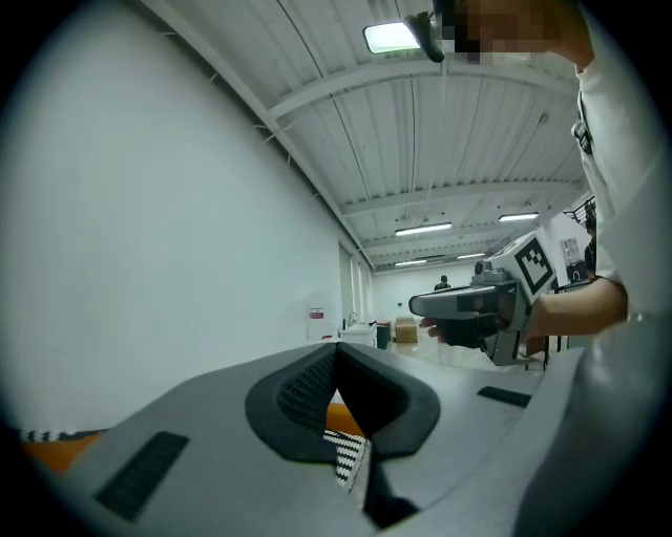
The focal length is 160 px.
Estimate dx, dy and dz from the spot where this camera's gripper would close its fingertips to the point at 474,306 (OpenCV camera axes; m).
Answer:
(0.149, -0.008, 0.035)

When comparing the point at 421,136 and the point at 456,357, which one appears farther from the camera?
the point at 456,357

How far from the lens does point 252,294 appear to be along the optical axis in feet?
3.61

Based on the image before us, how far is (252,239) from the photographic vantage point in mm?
1171

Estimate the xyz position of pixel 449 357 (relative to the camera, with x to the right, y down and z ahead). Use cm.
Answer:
(253.1, 200.5, 280.7)

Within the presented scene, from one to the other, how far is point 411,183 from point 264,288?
2786mm

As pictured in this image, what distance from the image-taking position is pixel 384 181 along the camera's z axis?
2.44 meters

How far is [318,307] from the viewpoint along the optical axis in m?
1.60

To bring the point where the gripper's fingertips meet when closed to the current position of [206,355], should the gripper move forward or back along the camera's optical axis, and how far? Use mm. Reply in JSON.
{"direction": "forward", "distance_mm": 568}

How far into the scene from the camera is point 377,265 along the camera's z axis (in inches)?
209.88

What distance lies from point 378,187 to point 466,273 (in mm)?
4886

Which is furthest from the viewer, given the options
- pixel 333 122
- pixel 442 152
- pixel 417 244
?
pixel 417 244

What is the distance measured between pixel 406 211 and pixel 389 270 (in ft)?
8.54

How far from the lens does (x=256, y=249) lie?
1.20 metres

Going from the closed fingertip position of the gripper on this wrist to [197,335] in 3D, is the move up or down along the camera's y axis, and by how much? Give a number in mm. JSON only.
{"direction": "down", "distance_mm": 318}

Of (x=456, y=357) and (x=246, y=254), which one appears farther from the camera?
(x=456, y=357)

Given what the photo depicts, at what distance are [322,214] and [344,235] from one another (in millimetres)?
1261

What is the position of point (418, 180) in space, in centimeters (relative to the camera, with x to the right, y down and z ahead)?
(142.2, -149.7, 236.6)

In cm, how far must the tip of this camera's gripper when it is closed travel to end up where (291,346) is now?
154.6

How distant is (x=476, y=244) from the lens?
453.5 cm

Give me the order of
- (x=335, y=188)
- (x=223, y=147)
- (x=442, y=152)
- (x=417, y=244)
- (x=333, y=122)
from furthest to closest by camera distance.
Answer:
(x=417, y=244) > (x=335, y=188) > (x=442, y=152) > (x=333, y=122) > (x=223, y=147)

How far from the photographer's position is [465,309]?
5.90 inches

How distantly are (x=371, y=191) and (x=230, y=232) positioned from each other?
2465 millimetres

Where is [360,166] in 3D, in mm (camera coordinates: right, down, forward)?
(366, -1506, 2111)

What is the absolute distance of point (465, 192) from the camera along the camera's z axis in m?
2.26

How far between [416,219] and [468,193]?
4.877ft

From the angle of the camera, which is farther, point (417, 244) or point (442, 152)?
point (417, 244)
